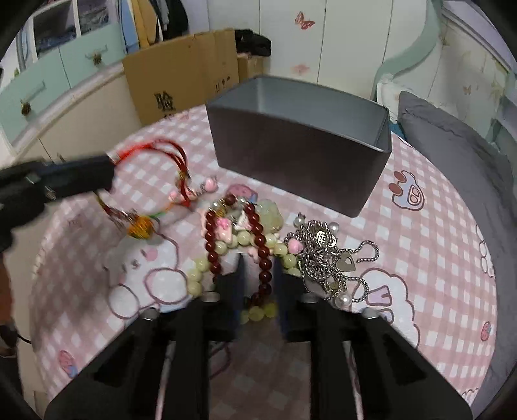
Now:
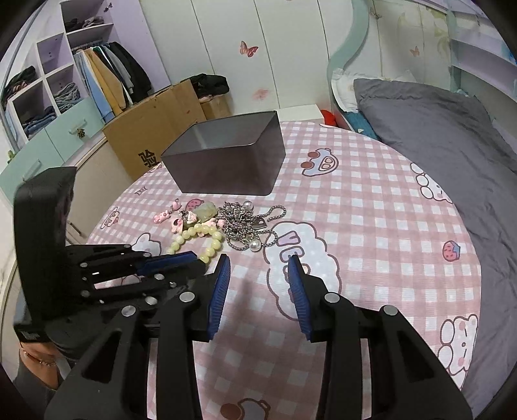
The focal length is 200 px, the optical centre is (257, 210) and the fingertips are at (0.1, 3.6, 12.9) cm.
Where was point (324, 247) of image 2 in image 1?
[412, 315]
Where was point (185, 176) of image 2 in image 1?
[232, 145]
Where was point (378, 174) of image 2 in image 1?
[455, 229]
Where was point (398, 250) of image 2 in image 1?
[459, 325]
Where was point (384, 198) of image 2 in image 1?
[458, 262]
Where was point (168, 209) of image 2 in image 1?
[196, 188]
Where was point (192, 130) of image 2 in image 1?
[254, 83]
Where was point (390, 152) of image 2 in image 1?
[462, 204]
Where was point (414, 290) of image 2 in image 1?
[458, 366]
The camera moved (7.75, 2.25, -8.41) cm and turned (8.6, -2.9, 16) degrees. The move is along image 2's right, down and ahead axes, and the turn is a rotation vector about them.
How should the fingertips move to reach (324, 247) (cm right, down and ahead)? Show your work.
Same point in image 1: (412, 315)
Lens distortion: too large to triangulate
Estimated depth: about 16.5 cm
Right of the camera: about 5.8 cm
Down from the camera: about 3.3 cm
Offset = (right, down, depth) - fingertips = (5.8, 3.3, 16.5) - (0.1, 3.6, 12.9) = (5.7, -0.3, 3.6) cm
Between the fingers? no
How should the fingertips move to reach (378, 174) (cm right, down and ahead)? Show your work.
Same point in image 1: (455, 229)
Lens distortion: too large to triangulate
Estimated depth: about 20.8 cm
Right of the camera: about 14.6 cm
Down from the camera: about -4.4 cm
Offset = (right, down, depth) - fingertips = (14.6, -4.4, 20.8) - (0.1, 3.6, 12.9) = (14.5, -8.0, 7.9) cm
Between the fingers? no
